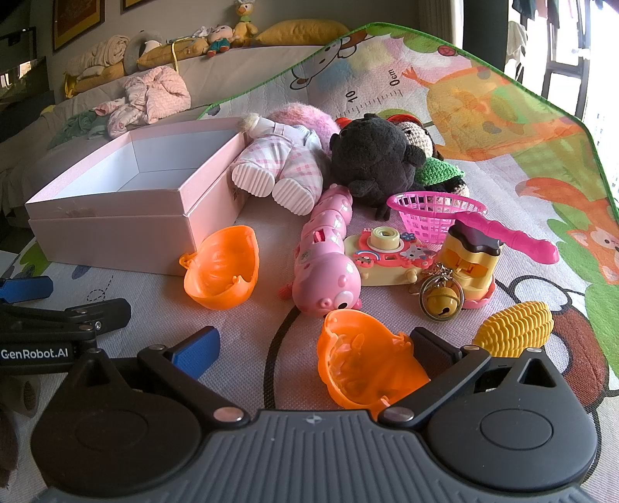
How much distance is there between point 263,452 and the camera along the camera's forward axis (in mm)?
43

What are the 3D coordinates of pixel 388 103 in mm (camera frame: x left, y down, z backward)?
(-154, -327, -521)

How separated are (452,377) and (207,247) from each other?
151 millimetres

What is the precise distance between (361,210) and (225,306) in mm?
154

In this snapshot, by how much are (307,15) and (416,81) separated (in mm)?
963

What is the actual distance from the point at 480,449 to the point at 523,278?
0.675 ft

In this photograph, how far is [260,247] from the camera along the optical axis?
21.4cm

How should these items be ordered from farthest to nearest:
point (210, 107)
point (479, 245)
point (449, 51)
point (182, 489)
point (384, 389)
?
point (210, 107) > point (449, 51) > point (479, 245) > point (384, 389) > point (182, 489)

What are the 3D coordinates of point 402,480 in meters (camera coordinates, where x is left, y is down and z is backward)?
(-0.015, 0.036, -0.036)

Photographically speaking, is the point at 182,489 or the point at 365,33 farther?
the point at 365,33

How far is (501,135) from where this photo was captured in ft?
1.330

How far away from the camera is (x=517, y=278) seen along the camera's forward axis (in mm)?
190

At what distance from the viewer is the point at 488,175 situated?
35.8 cm

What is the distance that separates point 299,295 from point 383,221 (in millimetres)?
126

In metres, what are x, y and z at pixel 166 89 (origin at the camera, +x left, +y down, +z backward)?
(0.698, -0.817, -1.059)

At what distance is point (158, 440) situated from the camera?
41mm

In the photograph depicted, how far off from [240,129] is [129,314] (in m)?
0.183

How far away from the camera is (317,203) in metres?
0.215

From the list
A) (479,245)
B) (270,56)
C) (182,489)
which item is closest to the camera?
(182,489)

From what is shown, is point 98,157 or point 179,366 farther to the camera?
point 98,157

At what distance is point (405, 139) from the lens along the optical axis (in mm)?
212

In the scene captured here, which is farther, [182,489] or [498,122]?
[498,122]

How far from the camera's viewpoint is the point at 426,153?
27.4 centimetres
